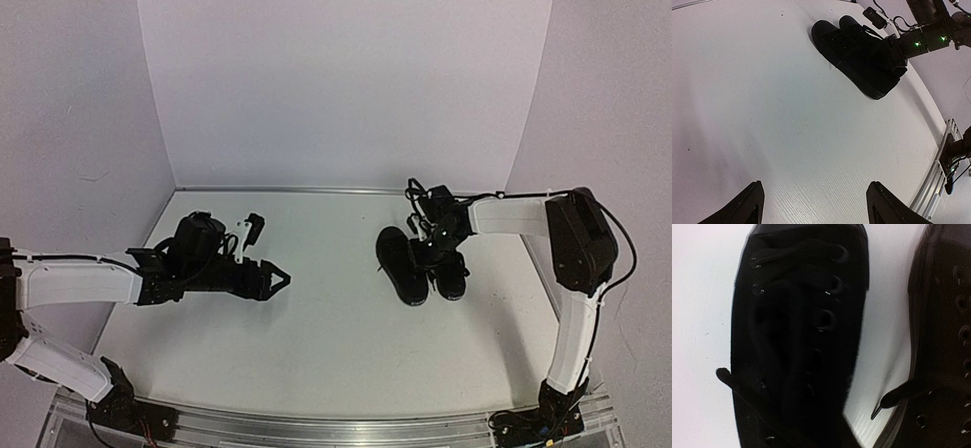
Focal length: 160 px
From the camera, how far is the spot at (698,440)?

151 mm.

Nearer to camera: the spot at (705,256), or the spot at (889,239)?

The spot at (889,239).

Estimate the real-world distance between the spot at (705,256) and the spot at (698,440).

239 mm.

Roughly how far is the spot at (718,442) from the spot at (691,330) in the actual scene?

139 mm.

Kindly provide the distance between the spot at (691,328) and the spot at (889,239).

207 mm.

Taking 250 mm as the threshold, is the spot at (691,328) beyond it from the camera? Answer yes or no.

No.

